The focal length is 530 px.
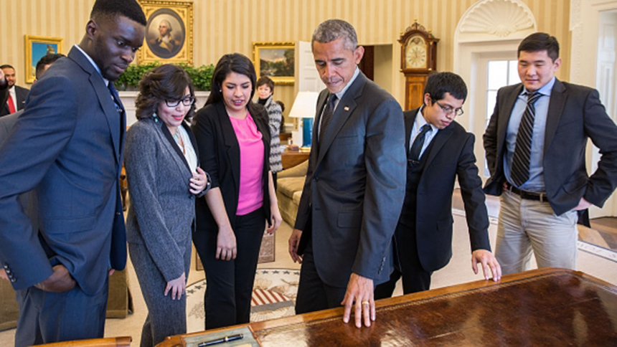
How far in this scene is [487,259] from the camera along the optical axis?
227cm

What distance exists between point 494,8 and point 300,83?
3.70 meters

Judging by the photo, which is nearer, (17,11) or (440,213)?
(440,213)

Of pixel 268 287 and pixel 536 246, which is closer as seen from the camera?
pixel 536 246

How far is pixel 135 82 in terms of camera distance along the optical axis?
31.7 ft

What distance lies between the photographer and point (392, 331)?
166cm

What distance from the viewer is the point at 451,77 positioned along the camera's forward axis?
2752 millimetres

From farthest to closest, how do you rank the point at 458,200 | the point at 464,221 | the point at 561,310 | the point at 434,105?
the point at 458,200 → the point at 464,221 → the point at 434,105 → the point at 561,310

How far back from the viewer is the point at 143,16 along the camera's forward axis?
179cm

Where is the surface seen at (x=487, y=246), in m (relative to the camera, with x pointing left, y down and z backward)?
(-0.81, 0.33, -2.39)

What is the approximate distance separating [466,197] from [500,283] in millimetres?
690

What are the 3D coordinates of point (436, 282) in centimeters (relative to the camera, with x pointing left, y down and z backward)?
(-109, 92, -446)

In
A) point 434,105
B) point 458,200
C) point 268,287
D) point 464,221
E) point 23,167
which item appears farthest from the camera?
point 458,200

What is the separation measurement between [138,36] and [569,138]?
91.8 inches

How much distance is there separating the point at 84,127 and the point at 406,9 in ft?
30.1

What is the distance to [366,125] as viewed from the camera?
2.15 metres

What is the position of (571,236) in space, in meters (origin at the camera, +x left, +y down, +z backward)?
(-1.48, 0.35, -2.96)

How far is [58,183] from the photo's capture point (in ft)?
5.51

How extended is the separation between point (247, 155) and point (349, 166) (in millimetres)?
776

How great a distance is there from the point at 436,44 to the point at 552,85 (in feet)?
22.1

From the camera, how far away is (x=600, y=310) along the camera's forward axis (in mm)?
1852

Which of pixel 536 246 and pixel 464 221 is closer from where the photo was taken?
pixel 536 246

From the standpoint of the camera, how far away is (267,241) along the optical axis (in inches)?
201
